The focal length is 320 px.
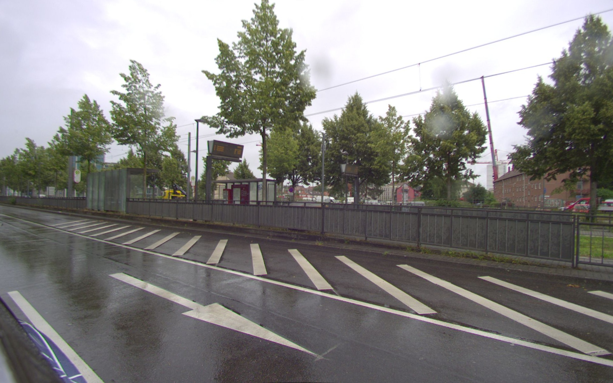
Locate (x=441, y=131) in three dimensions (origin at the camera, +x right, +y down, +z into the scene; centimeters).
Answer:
(1248, -518, 2851)

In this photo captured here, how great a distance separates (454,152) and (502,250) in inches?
1060

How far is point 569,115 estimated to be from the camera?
2176 cm

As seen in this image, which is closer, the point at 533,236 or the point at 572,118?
the point at 533,236

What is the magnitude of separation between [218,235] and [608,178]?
99.7ft

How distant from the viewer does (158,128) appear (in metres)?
17.7

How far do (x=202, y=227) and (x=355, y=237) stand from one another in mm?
7016

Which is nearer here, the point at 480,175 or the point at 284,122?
the point at 284,122

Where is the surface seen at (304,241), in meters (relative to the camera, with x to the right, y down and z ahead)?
(0.07, 1.46, 9.33)

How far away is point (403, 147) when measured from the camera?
19.4 meters

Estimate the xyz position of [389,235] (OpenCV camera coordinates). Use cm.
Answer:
(222, 111, 805)

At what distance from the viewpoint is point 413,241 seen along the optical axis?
7.60m

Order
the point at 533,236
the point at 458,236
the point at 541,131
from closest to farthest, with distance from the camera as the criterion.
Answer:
the point at 533,236 < the point at 458,236 < the point at 541,131

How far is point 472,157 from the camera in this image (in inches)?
1145

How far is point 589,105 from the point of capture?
20.3m

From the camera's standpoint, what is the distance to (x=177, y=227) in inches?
561

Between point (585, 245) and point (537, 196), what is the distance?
3267 inches

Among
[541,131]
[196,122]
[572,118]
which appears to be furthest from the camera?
[541,131]

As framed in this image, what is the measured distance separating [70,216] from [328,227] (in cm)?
2270

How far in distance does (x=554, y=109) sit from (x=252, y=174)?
3623 cm

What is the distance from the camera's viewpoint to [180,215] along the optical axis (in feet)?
48.4

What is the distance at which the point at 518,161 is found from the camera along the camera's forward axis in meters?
25.7
